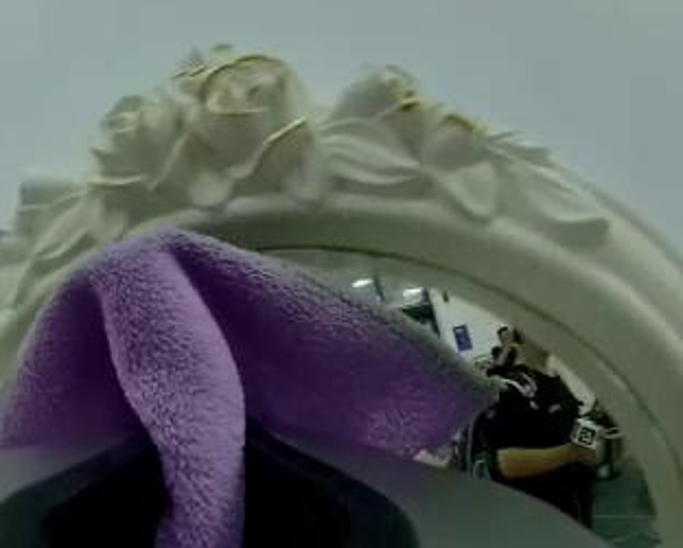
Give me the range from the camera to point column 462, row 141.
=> 124 mm
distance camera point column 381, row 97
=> 122 mm
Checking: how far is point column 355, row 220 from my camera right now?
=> 131 mm
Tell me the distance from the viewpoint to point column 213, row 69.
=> 117 mm
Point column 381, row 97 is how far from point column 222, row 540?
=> 155 mm
